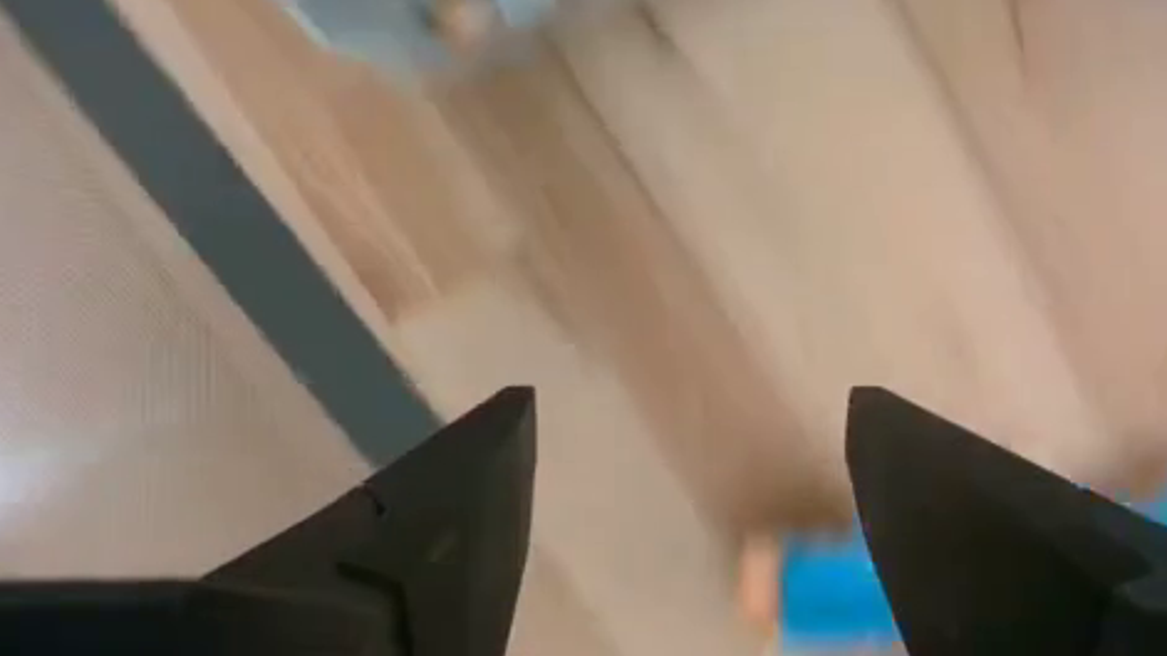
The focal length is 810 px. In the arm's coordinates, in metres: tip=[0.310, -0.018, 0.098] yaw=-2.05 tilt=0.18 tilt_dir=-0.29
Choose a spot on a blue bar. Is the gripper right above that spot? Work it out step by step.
Blue bar: at (851, 587)
Going straight down, the gripper lands at: (670, 269)
Gap right in the image ≈ 0.047 m
Gap up in the image ≈ -0.079 m
Image right, in the arm's axes = (cos(yaw), sin(yaw)) = (cos(-2.05), sin(-2.05)) = (-0.461, -0.887)
Image up, in the arm's axes = (-sin(yaw), cos(yaw)) = (0.887, -0.461)
Move = gap right * image right + gap up * image up = 0.047 * (-0.461, -0.887) + (-0.079) * (0.887, -0.461) = (-0.092, -0.005) m
Target = tip + move = (0.310, -0.018) + (-0.092, -0.005) = (0.218, -0.023) m
Length of the move = sqrt((-0.092)^2 + (-0.005)^2) = 0.092 m
Lined up (within 0.02 m)? 0.092 >= 0.02, so no
